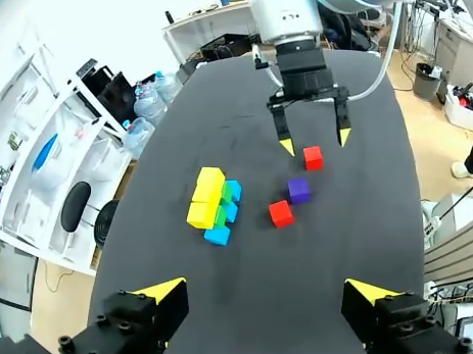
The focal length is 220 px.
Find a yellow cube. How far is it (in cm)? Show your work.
Location: (200, 216)
Endpoints: (189, 210), (214, 216)
Size in pixels = √((214 - 189)² + (216 - 210)²) = 26 px
Physical size ≈ 3.8 cm
Depth = focal length × physical size / size in pixels = 220 × 3.8 / 26 = 32.2 cm
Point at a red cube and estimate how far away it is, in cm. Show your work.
Location: (280, 209)
Endpoints: (277, 202), (285, 225)
Size in pixels = √((285 - 277)² + (225 - 202)²) = 24 px
Physical size ≈ 3.9 cm
Depth = focal length × physical size / size in pixels = 220 × 3.9 / 24 = 35.8 cm
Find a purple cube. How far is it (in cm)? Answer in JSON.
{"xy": [298, 186], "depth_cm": 34.9}
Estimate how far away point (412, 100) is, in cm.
136.6
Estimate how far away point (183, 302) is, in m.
0.103
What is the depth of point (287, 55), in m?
0.250
